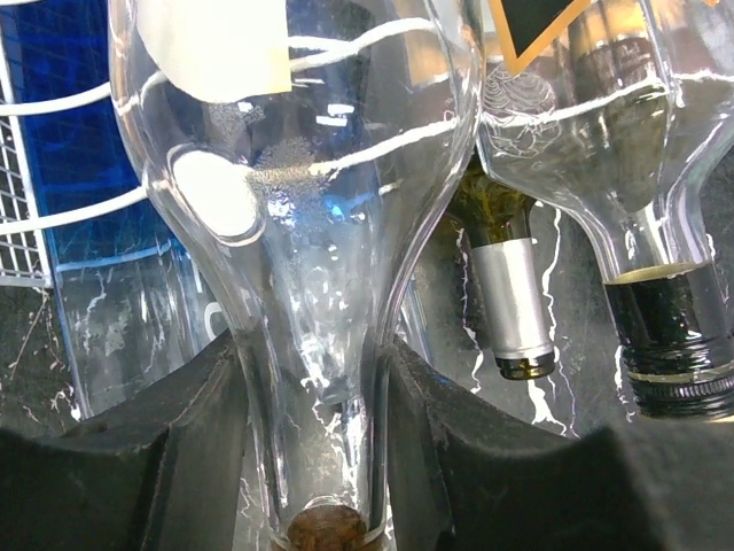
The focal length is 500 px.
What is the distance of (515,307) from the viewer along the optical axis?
247 millimetres

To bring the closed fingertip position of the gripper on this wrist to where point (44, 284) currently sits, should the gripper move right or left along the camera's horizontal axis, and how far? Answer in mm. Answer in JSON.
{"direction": "left", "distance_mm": 140}

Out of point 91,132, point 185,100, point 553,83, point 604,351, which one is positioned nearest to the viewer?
point 185,100

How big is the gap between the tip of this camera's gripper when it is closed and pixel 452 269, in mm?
162

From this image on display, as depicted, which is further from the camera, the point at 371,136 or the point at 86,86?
the point at 86,86

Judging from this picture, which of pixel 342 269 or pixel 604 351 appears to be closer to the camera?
pixel 342 269

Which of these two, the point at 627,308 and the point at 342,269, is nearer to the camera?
the point at 342,269

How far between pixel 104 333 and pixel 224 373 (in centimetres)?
18.9

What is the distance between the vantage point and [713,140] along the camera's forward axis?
0.455 ft

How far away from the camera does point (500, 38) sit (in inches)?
6.00

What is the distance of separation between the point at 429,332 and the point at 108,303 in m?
0.181

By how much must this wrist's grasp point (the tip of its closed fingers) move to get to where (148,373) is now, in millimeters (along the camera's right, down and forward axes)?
(-104, 35, 113)

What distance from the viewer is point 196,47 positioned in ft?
0.338

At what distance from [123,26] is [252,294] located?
6.6 centimetres

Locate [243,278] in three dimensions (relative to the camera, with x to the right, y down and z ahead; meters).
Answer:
(-0.028, 0.001, 0.112)

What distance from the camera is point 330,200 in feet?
0.360

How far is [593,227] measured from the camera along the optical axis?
0.159 meters

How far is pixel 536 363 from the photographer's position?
0.245m

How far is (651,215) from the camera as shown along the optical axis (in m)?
0.148

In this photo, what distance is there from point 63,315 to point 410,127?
228 millimetres

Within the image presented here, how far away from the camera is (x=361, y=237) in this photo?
0.373 ft

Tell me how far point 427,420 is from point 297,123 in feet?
0.216

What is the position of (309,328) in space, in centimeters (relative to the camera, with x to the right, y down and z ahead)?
(-1.3, 1.2, 11.3)

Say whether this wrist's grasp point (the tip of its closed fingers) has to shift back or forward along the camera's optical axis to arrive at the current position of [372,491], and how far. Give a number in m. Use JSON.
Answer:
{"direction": "back", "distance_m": 0.029}

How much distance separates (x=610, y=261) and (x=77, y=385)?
0.845ft

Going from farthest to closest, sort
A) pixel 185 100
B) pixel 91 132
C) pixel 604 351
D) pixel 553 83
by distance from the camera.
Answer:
pixel 604 351 → pixel 91 132 → pixel 553 83 → pixel 185 100

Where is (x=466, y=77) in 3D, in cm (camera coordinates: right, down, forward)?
(2.4, -4.8, 12.4)
